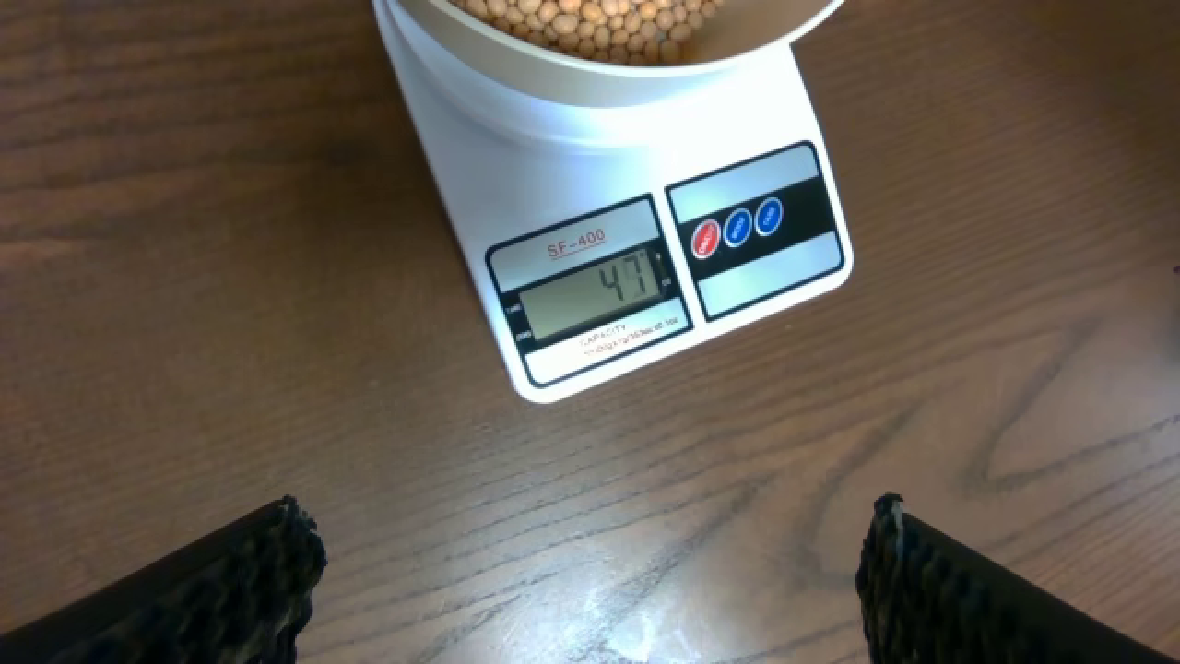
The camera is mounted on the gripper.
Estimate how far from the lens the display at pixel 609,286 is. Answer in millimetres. Estimated at 226mm.
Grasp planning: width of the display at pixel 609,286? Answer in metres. 0.019m or so.
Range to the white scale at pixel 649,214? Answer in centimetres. Looks like 22.8cm.
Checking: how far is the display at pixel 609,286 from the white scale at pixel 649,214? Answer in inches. Somewhere around 1.2in.
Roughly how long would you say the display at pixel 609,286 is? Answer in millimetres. Best guess, 50mm.
